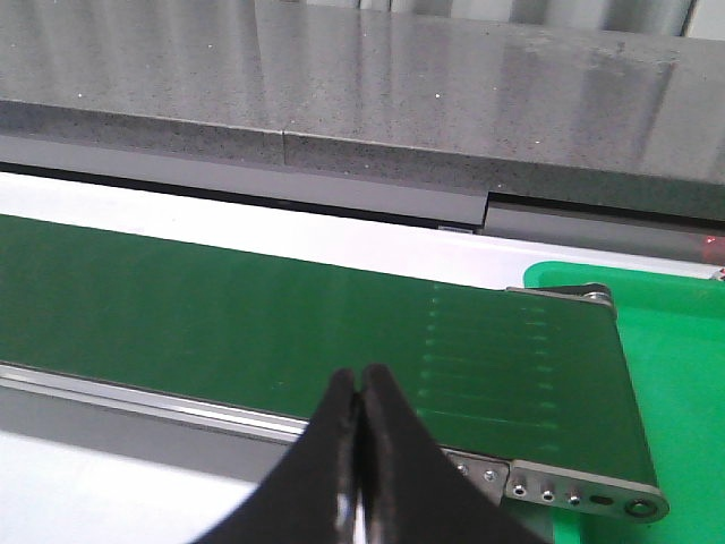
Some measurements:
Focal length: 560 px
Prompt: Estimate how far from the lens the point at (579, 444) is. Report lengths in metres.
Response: 0.311 metres

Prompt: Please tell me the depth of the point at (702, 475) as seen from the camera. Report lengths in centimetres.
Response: 37.5 centimetres

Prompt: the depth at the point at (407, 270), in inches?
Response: 22.2 inches

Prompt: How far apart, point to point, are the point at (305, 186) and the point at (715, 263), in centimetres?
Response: 44.5 centimetres

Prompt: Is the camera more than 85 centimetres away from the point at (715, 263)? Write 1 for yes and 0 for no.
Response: 0

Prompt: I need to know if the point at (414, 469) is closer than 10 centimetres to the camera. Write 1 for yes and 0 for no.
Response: 1

